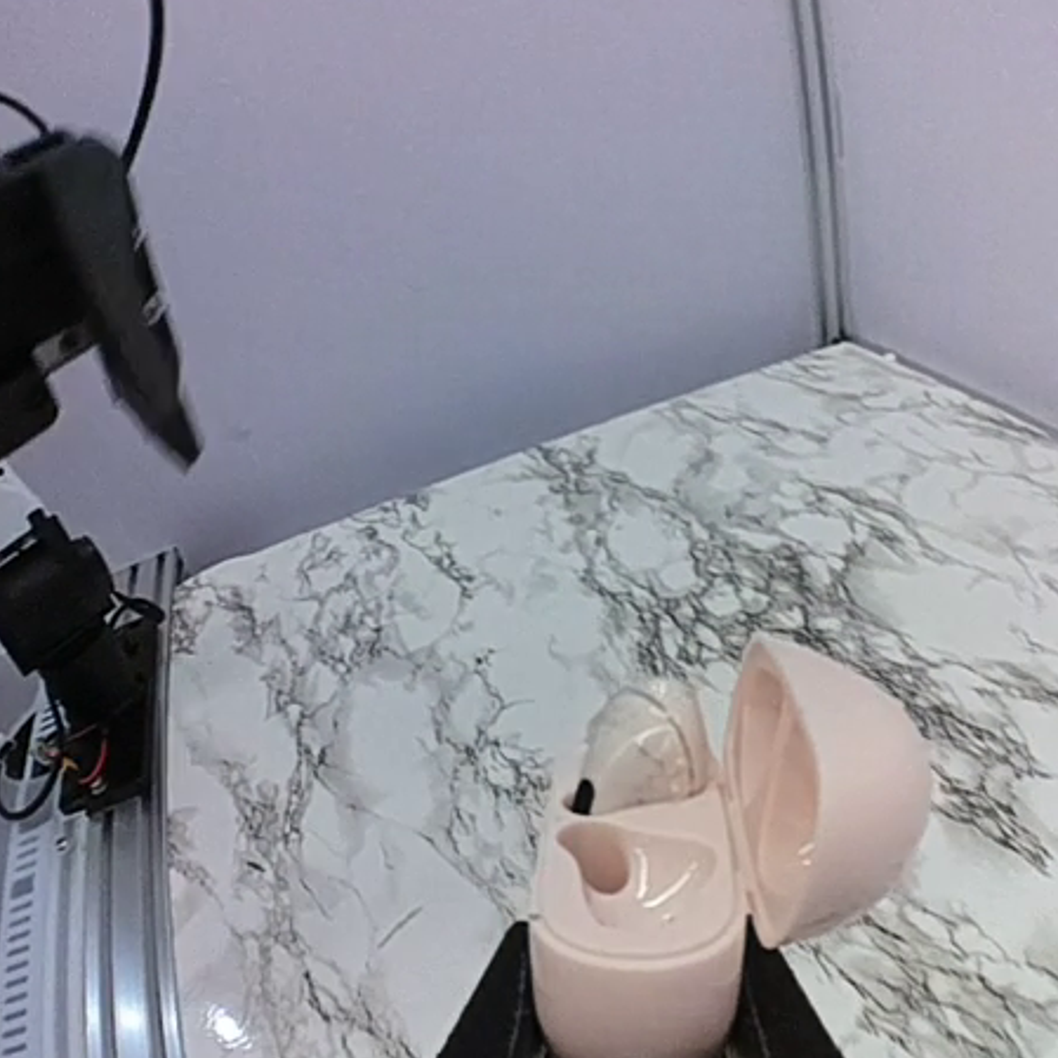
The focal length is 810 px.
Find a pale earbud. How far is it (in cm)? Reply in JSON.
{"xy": [644, 738], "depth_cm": 9.0}
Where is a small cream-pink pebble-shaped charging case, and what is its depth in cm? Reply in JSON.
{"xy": [660, 948], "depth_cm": 6.2}
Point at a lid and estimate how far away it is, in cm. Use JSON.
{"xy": [828, 762], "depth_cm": 6.6}
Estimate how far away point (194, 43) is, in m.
0.50
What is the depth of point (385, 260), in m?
0.66
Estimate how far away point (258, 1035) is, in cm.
29.0
